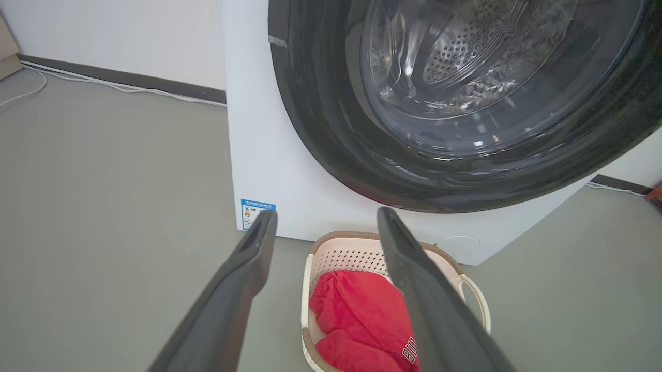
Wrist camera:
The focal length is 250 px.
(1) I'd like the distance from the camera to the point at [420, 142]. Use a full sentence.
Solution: The depth at the point at [420, 142] is 14.2 inches.
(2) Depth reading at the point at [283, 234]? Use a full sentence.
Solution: The point at [283, 234] lies at roughly 21.7 inches from the camera.
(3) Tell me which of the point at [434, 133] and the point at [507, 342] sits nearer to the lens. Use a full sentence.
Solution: Measured from the camera, the closer of the point at [434, 133] and the point at [507, 342] is the point at [434, 133].
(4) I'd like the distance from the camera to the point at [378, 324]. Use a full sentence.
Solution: The depth of the point at [378, 324] is 16.3 inches.
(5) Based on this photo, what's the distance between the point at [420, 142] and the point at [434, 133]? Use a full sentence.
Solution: Taking depth into account, the point at [420, 142] and the point at [434, 133] are 1.0 inches apart.
